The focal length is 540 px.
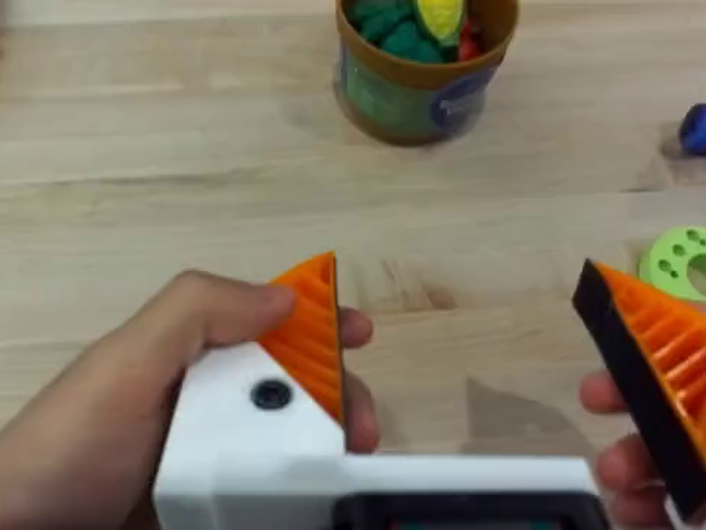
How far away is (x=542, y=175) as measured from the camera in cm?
42.3

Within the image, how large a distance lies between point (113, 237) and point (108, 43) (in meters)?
0.140

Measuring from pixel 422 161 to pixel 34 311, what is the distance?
12.30 inches

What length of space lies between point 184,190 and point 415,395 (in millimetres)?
233

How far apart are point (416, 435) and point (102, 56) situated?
0.364 metres

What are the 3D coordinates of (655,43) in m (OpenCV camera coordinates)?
(0.233, -0.171, 0.424)

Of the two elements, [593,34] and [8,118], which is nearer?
[8,118]

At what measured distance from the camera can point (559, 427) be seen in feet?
1.386

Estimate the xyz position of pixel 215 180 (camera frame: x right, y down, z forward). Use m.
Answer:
(-0.103, -0.063, 0.397)

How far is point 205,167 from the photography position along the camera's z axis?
395mm

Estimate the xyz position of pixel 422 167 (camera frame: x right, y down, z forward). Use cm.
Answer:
(5.3, -7.5, 41.3)

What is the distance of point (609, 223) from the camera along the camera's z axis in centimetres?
43.1

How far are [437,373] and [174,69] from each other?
29.8 cm

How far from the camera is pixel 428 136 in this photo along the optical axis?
0.392 m

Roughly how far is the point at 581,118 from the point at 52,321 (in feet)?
1.415

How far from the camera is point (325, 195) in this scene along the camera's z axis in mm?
406

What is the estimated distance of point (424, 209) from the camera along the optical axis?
1.363 ft

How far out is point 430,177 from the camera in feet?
1.358

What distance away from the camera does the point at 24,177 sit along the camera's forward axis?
382 mm
